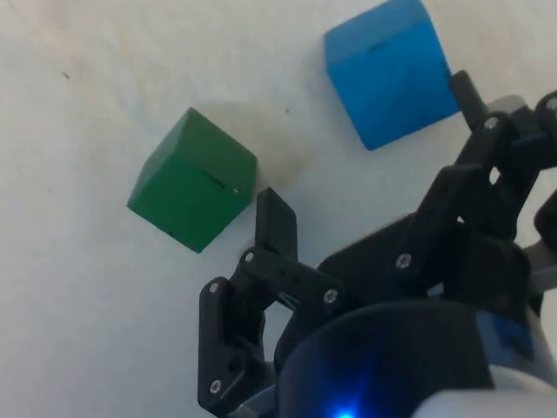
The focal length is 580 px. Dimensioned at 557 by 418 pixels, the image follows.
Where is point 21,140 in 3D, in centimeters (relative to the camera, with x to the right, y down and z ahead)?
(-15.2, -4.1, 34.5)

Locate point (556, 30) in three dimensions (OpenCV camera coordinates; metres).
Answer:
(0.141, -0.090, 0.300)

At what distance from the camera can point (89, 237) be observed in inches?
15.16

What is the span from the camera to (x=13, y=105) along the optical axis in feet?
1.091

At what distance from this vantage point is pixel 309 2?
29.6 cm

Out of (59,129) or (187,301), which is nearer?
(59,129)

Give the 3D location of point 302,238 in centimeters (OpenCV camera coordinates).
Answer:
(1.6, 1.9, 38.0)

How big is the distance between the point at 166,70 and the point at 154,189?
0.067 m

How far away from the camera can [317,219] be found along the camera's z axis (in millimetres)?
370

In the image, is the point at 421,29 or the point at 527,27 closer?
the point at 421,29

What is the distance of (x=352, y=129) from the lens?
0.334 metres

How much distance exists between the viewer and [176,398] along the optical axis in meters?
0.477

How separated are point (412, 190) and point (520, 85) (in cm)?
8.3

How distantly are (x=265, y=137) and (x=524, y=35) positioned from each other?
5.73 inches

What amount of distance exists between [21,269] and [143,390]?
0.145 metres

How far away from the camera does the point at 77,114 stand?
0.335 m

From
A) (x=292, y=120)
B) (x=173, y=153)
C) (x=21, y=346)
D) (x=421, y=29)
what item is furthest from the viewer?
(x=21, y=346)

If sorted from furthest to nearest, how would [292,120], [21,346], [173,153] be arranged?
1. [21,346]
2. [292,120]
3. [173,153]

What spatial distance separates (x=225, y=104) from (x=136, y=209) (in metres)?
0.077

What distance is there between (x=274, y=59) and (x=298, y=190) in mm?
84

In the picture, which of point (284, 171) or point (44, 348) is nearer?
point (284, 171)

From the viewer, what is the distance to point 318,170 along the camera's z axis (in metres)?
0.350

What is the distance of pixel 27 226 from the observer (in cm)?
38.1
